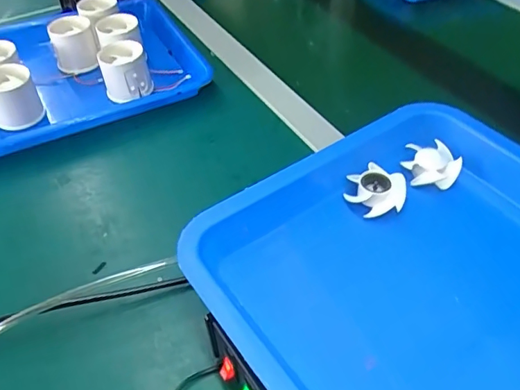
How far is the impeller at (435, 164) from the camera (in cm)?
38.5
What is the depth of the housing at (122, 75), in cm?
56.2
